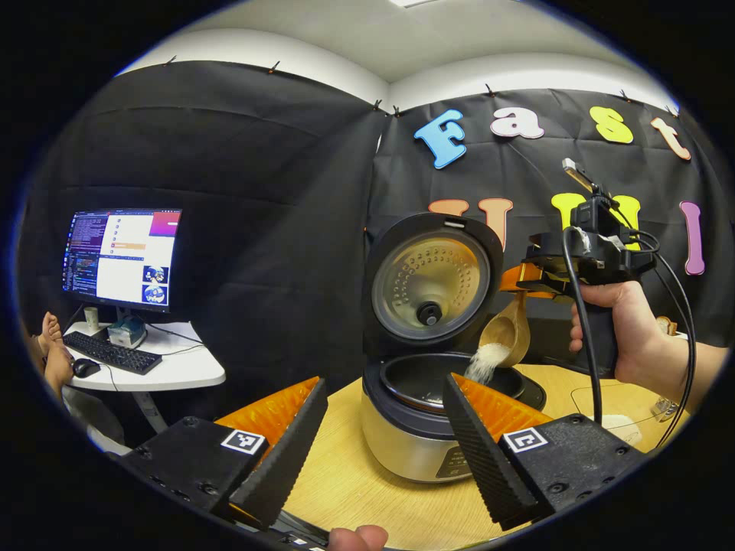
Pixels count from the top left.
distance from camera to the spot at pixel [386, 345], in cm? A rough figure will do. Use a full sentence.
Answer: Measured from the camera, the spot at pixel [386, 345] is 35 centimetres away.
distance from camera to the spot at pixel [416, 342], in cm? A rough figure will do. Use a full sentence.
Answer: Measured from the camera, the spot at pixel [416, 342] is 35 centimetres away.
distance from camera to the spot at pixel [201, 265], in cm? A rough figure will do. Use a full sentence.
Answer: Measured from the camera, the spot at pixel [201, 265] is 68 centimetres away.
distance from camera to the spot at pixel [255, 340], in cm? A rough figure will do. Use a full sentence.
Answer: Measured from the camera, the spot at pixel [255, 340] is 79 centimetres away.
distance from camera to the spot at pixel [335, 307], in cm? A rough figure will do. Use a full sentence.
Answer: Measured from the camera, the spot at pixel [335, 307] is 94 centimetres away.
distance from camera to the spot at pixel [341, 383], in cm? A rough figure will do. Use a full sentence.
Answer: Measured from the camera, the spot at pixel [341, 383] is 94 centimetres away.
